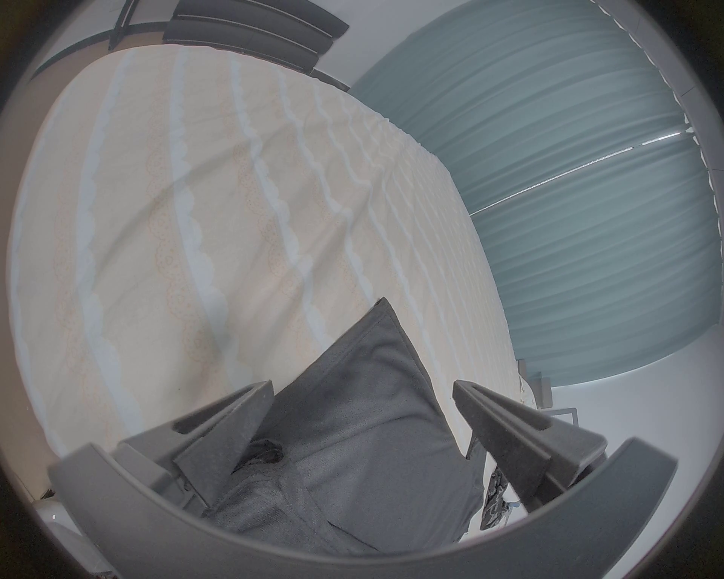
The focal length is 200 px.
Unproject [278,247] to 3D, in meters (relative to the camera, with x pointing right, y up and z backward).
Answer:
(-0.069, 0.035, -0.154)

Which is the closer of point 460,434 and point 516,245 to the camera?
point 460,434

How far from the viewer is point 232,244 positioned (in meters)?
0.127

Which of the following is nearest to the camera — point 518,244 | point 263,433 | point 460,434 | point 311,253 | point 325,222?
point 263,433

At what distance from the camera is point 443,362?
0.304 meters

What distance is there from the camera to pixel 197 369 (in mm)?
91

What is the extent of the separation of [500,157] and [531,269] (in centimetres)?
82.7

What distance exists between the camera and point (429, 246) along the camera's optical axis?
38.8 cm

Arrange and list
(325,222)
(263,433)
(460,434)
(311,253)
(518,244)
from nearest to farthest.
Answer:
(263,433) → (311,253) → (325,222) → (460,434) → (518,244)

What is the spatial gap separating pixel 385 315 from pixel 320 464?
157 mm

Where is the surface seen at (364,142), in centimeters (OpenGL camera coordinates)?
(0.5, 28.8, -33.0)

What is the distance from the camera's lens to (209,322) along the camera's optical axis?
10.5 centimetres

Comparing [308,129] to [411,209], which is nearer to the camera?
[308,129]

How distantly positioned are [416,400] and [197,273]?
256 millimetres

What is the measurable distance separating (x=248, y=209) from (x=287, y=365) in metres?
0.129

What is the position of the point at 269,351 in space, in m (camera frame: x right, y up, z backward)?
(-0.065, -0.044, -0.128)

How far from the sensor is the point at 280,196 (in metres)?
0.168

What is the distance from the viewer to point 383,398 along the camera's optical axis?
0.602ft

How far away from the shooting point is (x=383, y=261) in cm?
25.6

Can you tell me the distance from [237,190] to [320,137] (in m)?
0.176

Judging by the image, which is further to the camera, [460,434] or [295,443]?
[460,434]

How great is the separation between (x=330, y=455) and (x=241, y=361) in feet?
0.342

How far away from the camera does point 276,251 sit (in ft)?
0.498
